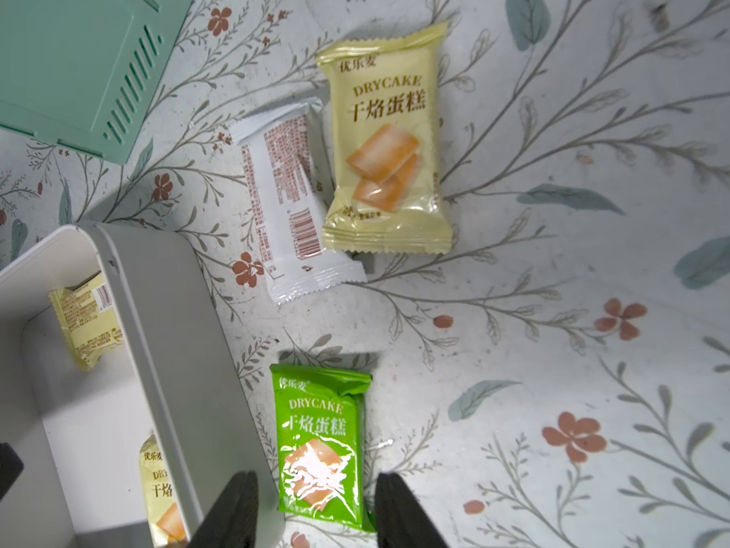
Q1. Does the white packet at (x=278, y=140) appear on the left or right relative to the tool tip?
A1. Left.

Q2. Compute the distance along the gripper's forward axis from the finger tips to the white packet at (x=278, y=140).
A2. About 11.3 centimeters.

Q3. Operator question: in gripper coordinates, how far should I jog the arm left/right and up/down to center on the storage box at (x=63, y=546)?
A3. 18.7 centimeters left and 17.3 centimeters down.

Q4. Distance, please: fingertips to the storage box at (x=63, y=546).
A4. About 26.7 centimeters.

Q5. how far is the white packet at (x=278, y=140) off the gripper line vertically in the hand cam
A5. 7.8 centimeters up.

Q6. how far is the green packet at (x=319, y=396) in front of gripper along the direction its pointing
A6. About 6.4 centimeters.

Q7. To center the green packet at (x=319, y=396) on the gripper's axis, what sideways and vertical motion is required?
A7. 0.1 centimeters left and 2.6 centimeters down.

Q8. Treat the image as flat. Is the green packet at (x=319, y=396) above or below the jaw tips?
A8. Above.

